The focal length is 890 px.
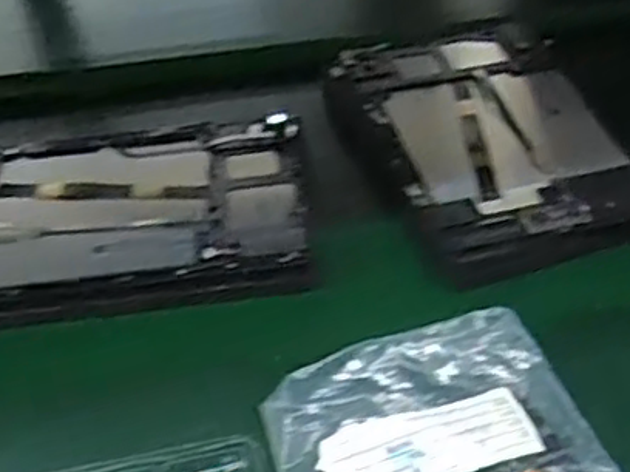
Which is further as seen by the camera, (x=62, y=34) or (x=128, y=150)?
(x=62, y=34)

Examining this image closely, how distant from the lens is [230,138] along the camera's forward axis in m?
0.602

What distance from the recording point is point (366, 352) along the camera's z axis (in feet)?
1.414

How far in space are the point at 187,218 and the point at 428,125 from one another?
17.3cm

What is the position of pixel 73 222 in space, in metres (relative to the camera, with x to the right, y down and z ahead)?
(-0.141, -0.006, 0.544)

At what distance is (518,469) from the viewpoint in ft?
1.273

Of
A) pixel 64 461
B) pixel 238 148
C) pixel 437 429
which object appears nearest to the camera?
pixel 437 429

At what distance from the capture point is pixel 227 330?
541 mm

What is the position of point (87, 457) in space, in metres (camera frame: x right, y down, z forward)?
(-0.132, 0.129, 0.520)

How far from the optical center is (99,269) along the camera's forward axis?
52.8 cm

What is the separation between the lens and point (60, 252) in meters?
0.533

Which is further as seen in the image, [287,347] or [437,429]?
[287,347]

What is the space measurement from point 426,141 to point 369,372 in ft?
0.681

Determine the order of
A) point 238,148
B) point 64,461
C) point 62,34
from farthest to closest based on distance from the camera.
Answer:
point 62,34
point 238,148
point 64,461

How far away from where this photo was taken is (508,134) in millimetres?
580

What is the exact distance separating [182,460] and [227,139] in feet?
0.798

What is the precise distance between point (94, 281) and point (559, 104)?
1.025ft

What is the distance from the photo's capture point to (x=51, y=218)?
0.550 m

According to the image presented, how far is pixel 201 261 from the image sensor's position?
0.508 m

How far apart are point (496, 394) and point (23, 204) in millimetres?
316

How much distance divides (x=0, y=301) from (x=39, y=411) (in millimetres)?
66

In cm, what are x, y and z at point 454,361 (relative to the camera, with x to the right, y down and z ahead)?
(6.8, 6.1, 42.2)
